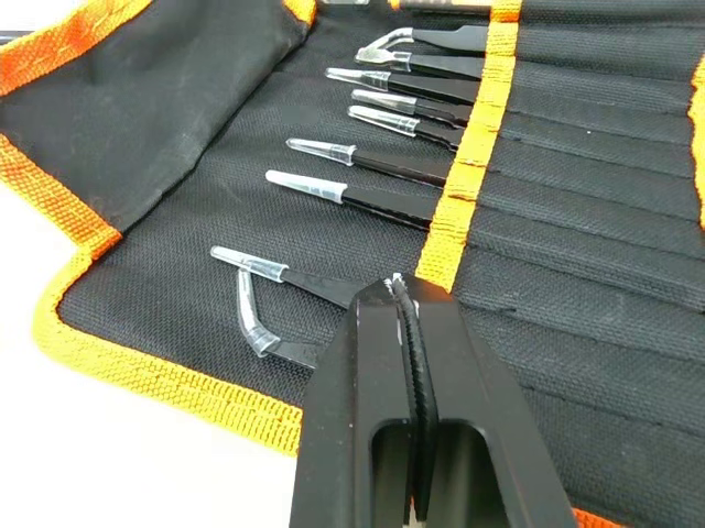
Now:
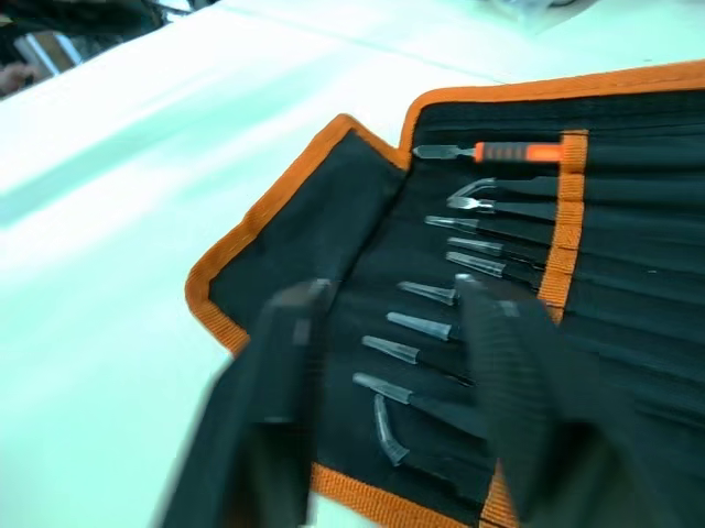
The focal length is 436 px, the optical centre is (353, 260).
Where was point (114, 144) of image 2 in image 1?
out of view
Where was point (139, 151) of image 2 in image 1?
out of view
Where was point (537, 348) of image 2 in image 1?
on the gripper
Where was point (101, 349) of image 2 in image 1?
out of view
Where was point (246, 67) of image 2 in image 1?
out of view
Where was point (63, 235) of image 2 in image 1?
out of view
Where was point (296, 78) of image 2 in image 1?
out of view
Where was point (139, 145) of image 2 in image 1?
out of view
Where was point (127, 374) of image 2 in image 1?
out of view
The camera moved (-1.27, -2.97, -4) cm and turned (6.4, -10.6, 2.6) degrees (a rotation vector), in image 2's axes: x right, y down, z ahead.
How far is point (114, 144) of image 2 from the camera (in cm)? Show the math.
Match in image 1: out of view, so can't triangulate
Depth: about 34.8 cm
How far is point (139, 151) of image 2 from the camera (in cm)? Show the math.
Match in image 1: out of view, so can't triangulate
Depth: about 32.9 cm
